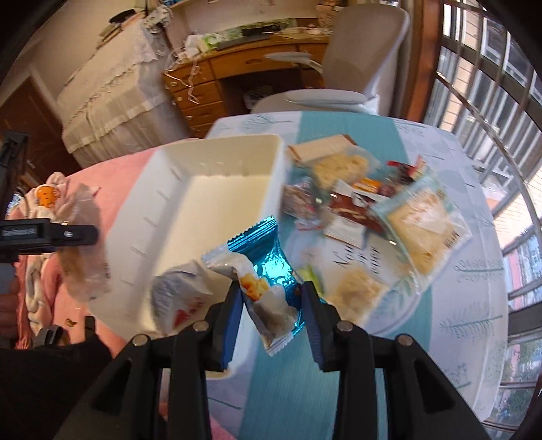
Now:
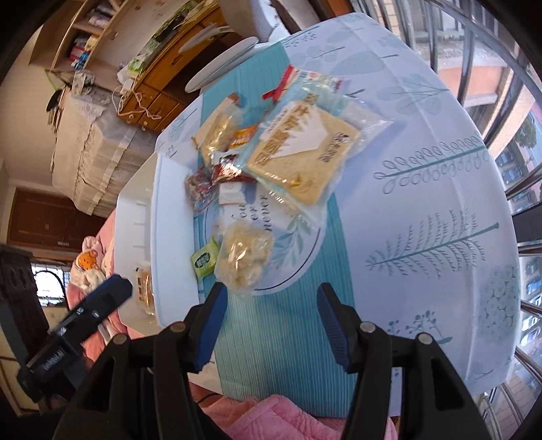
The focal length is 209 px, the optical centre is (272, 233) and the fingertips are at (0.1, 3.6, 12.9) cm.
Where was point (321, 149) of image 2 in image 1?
[444, 236]
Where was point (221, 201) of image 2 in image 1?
[328, 233]
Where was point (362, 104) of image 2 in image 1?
[460, 215]
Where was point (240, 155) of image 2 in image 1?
[379, 203]
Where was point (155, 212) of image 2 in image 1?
[259, 202]
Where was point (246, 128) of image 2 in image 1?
[371, 179]
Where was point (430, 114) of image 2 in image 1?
[484, 239]
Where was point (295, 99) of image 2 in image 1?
[431, 187]
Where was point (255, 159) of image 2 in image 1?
[400, 217]
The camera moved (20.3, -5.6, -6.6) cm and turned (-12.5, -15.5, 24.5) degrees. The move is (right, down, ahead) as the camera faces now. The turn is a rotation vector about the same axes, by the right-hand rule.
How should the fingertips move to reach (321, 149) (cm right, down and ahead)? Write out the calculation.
Same point in image 1: (444, 236)
Lens distortion: too large to triangulate
Depth ≈ 19.5 cm
Right of the camera ≈ 5.1 cm
Down from the camera ≈ -8.5 cm
From the fingertips = (right, down, depth) - fingertips = (5.1, -8.5, 19.5) - (0.1, 3.6, 12.9) = (5.0, -12.1, 6.6) cm
Between the fingers? no
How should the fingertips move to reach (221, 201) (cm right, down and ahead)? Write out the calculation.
Same point in image 1: (328, 233)
Lens distortion: small
Without the rotation = (328, 233) rotated by (12.5, 15.5, -24.5) degrees = (380, 144)
Disparity in x = 380 - 221 = 159 px
Pixels from centre = 380 - 272 = 108 px
Depth = (focal length × move right - pixels from centre × move ahead) / disparity = (209 × 20.3 - 108 × (-6.6)) / 159 = (4242.7 - (-712.8)) / 159 = 4955.5 / 159 = 31.2 cm
Right of the camera = (x - centre x) × depth / focal length = (221 - 272) × 31.2 / 209 = -7.6 cm
Down from the camera = (y - centre y) × depth / focal length = (201 - 233) × 31.2 / 209 = -4.8 cm
From the fingertips = (right, down, depth) - fingertips = (-7.6, -4.8, 31.2) - (0.1, 3.6, 12.9) = (-7.7, -8.4, 18.3) cm
Between the fingers? no
